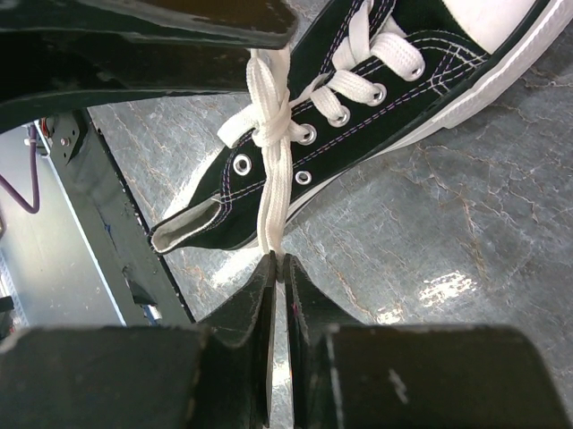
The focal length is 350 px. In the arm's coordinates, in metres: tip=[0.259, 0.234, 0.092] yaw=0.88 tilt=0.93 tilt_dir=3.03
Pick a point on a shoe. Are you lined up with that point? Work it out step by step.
Shoe: at (414, 66)
Where the gripper would land, going straight down: (280, 263)
Offset right in the image ~ 0.046 m
Offset up in the image ~ 0.078 m
Image right, in the arm's axes = (cos(yaw), sin(yaw)) = (cos(0.88), sin(0.88)) = (0.637, 0.771)
Image up, in the arm's axes = (-sin(yaw), cos(yaw)) = (-0.771, 0.637)
Move = offset right * image right + offset up * image up = 0.046 * (0.637, 0.771) + 0.078 * (-0.771, 0.637) = (-0.031, 0.085) m
New position = tip + move = (0.259, 0.234) + (-0.031, 0.085) = (0.228, 0.319) m
Length of the move = sqrt((-0.031)**2 + 0.085**2) = 0.090 m
Lined up (within 0.02 m)? 0.090 >= 0.02, so no
